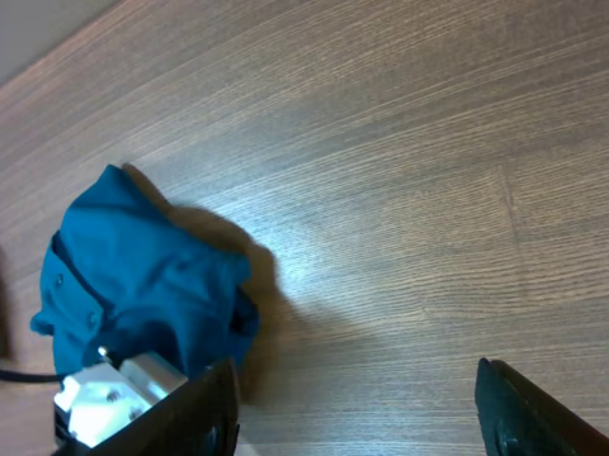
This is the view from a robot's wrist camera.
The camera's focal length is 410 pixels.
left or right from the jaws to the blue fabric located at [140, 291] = Left
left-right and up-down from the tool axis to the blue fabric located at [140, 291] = 190 millimeters left and 119 millimeters down
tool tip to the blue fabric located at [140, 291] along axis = 214 millimeters
